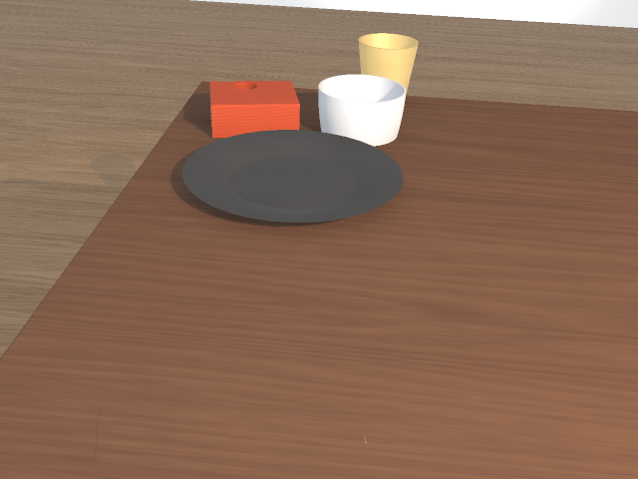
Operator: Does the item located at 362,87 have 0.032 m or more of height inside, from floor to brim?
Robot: yep
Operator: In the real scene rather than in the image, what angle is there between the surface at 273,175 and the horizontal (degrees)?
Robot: 0
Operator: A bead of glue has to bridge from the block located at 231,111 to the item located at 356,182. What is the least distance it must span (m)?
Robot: 0.018
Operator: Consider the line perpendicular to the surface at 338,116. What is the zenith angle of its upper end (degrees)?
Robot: 85
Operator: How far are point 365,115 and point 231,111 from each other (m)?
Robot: 0.177
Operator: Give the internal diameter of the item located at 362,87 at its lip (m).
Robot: 0.114
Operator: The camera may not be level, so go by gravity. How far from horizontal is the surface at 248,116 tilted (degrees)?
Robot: 90
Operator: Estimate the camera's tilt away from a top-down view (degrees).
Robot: 61
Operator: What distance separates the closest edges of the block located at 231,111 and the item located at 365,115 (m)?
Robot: 0.027
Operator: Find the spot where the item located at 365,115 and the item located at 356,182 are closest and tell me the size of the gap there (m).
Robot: 0.010
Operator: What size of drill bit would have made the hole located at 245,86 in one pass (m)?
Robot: 0.033
